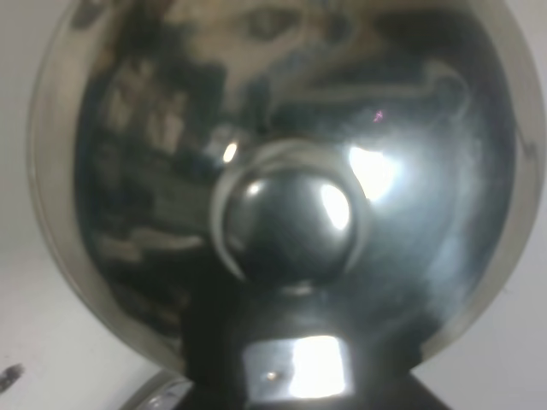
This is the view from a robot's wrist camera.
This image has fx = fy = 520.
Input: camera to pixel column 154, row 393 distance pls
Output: Approximately 27.0 centimeters.
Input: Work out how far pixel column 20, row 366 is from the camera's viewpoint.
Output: The camera is 20.6 centimeters from pixel column 20, row 366.
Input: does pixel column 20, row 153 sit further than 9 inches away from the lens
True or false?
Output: False.
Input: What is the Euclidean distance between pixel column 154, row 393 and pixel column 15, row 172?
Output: About 15.0 centimeters apart.
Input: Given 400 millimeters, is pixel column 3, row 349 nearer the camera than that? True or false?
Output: True.
